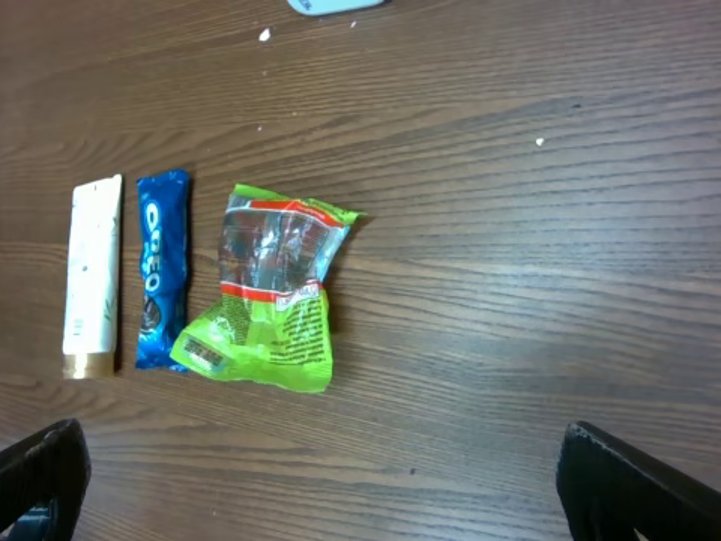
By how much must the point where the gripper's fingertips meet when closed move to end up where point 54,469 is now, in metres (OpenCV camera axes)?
(-0.045, 0.000, -0.015)

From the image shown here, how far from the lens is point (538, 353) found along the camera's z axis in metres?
0.352

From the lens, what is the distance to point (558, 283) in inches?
13.76

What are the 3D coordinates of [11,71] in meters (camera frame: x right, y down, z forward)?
(-0.458, -0.262, 0.597)

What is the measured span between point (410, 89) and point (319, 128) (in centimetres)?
8.5

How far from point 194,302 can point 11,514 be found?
0.410 metres

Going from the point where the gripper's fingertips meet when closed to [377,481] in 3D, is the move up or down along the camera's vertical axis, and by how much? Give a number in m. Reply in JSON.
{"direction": "down", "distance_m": 0.133}

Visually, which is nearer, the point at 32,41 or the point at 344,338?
the point at 344,338

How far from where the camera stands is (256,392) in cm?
43.3

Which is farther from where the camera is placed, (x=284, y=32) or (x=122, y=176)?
(x=122, y=176)

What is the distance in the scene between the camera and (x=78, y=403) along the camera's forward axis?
51.6 cm

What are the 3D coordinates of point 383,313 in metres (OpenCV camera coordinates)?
(0.018, 0.034, 0.394)

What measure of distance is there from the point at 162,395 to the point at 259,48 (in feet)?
1.153

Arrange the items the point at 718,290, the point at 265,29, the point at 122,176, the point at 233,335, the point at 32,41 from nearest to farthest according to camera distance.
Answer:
the point at 718,290 < the point at 233,335 < the point at 265,29 < the point at 122,176 < the point at 32,41

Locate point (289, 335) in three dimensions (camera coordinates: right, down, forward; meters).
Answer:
(-0.057, 0.051, 0.380)

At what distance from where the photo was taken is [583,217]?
346 millimetres

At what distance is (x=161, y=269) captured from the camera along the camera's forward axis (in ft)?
1.436

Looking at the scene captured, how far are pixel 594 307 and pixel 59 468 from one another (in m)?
0.333

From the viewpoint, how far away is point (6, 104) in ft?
1.959

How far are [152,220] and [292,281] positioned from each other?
0.538 feet

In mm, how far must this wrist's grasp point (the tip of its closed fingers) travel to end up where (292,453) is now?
349

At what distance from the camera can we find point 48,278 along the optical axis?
546 mm

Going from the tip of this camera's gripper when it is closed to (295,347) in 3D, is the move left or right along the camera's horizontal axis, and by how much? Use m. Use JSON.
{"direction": "left", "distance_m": 0.043}

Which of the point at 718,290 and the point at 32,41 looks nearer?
the point at 718,290

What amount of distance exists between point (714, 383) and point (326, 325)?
0.250m

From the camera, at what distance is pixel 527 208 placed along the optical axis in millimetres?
359

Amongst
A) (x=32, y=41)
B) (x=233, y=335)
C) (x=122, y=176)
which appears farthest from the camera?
(x=32, y=41)
